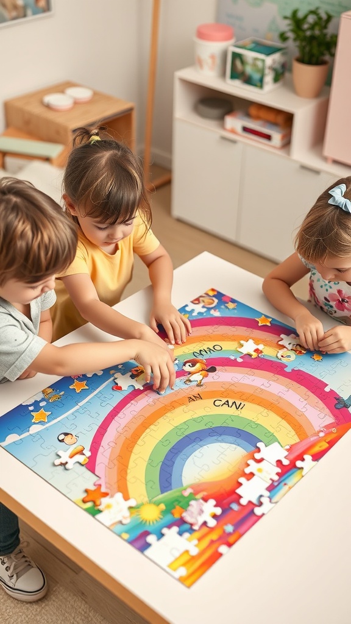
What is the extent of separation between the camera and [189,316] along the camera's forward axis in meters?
1.42

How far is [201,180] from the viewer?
9.48ft

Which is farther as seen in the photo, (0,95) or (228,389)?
(0,95)

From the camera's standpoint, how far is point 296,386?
1.24 metres

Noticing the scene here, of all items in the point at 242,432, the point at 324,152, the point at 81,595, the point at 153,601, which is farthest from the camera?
the point at 324,152

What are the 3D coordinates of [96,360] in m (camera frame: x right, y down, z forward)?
(-0.15, 0.09, 1.21)

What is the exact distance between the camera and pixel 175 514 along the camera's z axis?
0.98 metres

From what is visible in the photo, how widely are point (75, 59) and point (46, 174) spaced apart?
845 mm

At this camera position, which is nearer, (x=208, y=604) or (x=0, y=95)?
(x=208, y=604)

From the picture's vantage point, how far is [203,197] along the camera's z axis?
2.93 m

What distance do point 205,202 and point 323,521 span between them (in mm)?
2118

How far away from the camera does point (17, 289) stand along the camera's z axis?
108 centimetres

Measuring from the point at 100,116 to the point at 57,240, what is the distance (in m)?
1.82

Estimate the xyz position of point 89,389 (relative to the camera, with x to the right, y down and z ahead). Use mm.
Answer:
(-166, 151, 1213)

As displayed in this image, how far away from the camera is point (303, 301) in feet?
4.97

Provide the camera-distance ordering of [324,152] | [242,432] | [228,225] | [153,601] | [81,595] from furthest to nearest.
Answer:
1. [228,225]
2. [324,152]
3. [81,595]
4. [242,432]
5. [153,601]

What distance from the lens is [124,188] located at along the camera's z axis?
1298 mm

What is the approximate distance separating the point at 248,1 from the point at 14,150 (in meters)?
1.22

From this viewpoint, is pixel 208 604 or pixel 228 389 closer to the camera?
pixel 208 604

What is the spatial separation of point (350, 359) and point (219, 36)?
5.99 ft

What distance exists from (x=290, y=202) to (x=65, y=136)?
1.00 meters

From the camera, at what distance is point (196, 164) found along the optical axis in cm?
286

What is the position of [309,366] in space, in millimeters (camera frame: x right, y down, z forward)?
(277, 113, 1294)
